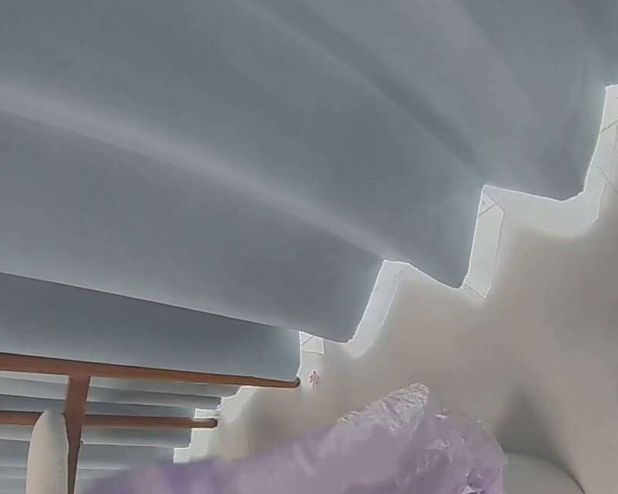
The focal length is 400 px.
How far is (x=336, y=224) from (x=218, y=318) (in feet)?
1.012

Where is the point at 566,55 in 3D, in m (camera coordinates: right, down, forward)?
(0.230, -0.193, 0.330)

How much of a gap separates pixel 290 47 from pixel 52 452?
52.7 centimetres

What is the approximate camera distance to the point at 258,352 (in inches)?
25.45

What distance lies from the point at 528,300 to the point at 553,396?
0.391ft

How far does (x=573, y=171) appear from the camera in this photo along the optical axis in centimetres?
37.5

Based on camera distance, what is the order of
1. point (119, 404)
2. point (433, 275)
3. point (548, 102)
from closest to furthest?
point (548, 102)
point (433, 275)
point (119, 404)

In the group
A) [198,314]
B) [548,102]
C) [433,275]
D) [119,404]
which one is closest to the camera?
[548,102]

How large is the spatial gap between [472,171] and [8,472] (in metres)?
1.218

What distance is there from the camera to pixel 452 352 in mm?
494

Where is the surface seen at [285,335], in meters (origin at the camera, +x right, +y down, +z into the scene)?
(-0.041, 0.152, 0.686)

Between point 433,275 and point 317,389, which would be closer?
point 433,275

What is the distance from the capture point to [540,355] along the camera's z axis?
403mm

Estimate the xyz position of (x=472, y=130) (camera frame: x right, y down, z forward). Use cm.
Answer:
(15.2, -11.8, 37.5)

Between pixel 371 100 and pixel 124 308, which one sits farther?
pixel 124 308

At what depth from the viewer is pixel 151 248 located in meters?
0.421

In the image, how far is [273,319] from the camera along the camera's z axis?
53.4 centimetres

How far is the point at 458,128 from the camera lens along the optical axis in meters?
0.386

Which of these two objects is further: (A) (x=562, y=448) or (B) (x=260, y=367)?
(B) (x=260, y=367)

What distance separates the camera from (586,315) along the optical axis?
0.377 metres

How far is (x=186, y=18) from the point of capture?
0.938ft

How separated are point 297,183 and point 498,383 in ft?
1.087

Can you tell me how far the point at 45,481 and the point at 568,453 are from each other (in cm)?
62.5
